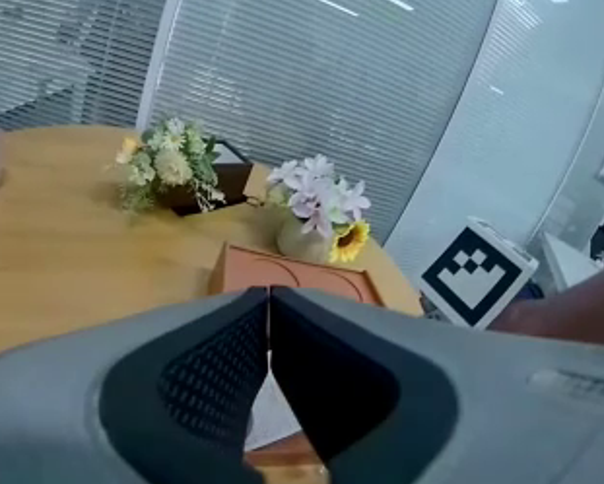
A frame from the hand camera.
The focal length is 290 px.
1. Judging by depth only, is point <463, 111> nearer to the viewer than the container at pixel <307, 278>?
Nope.
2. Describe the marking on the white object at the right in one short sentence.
It has a black square border around a blocky black-and-white pattern, like a fiducial marker.
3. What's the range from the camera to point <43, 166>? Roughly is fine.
46 centimeters.
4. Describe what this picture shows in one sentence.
A gripper with dark jaws points toward a wooden table holding two flower arrangements and a reddish-brown tray or box, with a black-and-white marker held at the right and blinds behind.
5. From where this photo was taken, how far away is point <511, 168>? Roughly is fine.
134 centimeters.
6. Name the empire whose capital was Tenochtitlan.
The Aztec Empire
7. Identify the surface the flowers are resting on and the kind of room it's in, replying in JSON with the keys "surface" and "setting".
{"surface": "light wooden table", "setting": "office-like room with glass walls and blinds"}
